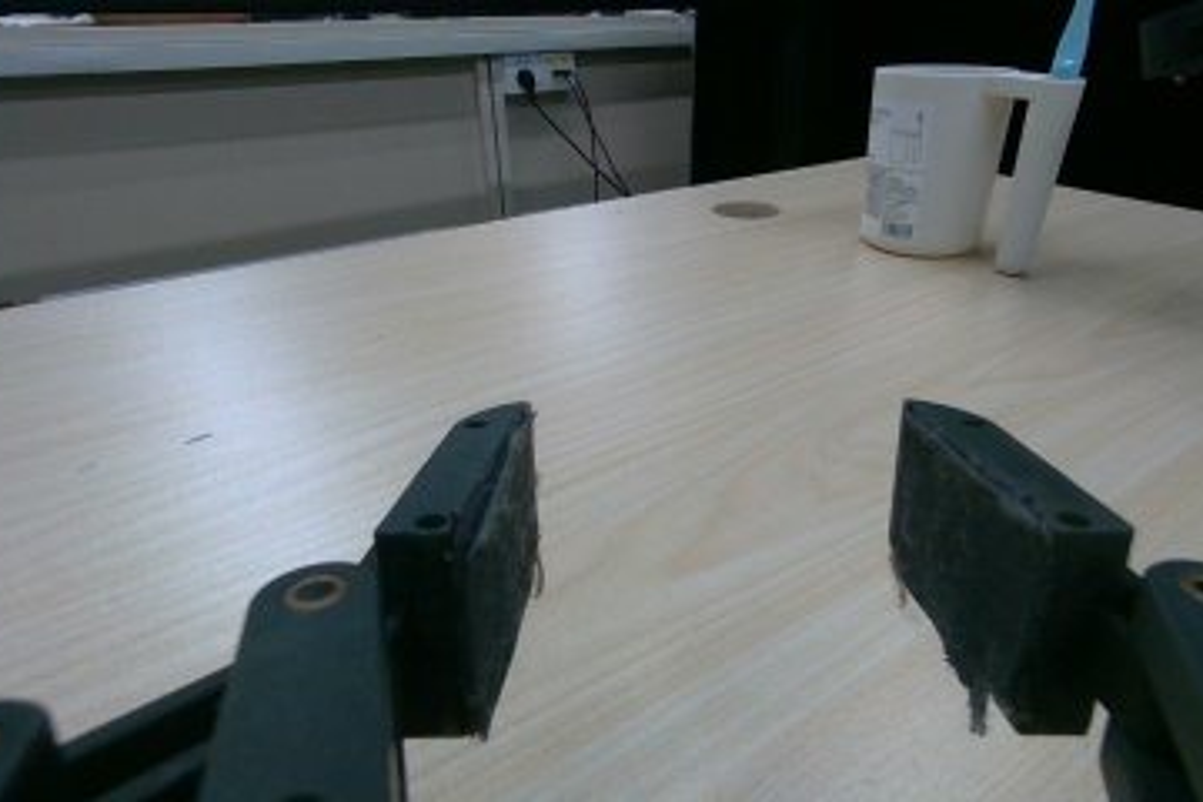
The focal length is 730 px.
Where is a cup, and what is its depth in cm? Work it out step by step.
Position in the image: (933, 158)
Endpoints: (949, 256), (982, 68)
Size in pixels = sqrt((982 - 949)^2 + (256 - 68)^2) = 191 px
Actual size ≈ 9.8 cm
Depth = focal length * actual size / size in pixels = 730 * 9.8 / 191 = 37.5 cm
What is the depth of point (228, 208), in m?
1.354
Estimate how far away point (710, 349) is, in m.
0.310
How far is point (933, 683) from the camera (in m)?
0.159
